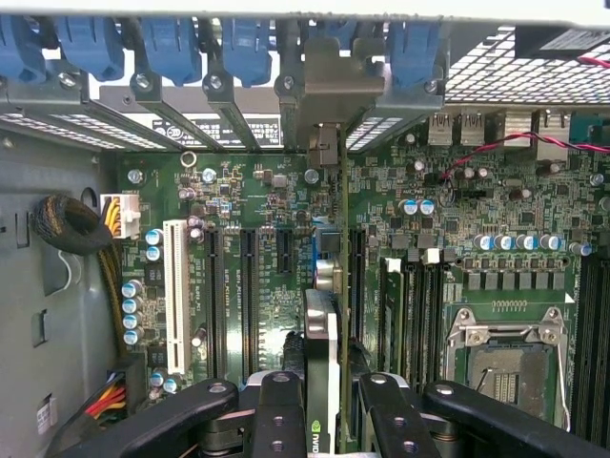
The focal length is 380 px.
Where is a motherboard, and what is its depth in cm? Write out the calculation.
Position in the image: (467, 255)
Edges: (123, 248), (579, 281)
Size in the image = sqrt((579 - 123)^2 + (281 - 248)^2) = 457 px
Actual size: about 27.3 cm
Depth = focal length * actual size / size in the image = 380 * 27.3 / 457 = 22.7 cm
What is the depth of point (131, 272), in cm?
21.5
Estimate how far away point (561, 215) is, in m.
0.223
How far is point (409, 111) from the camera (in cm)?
11.1
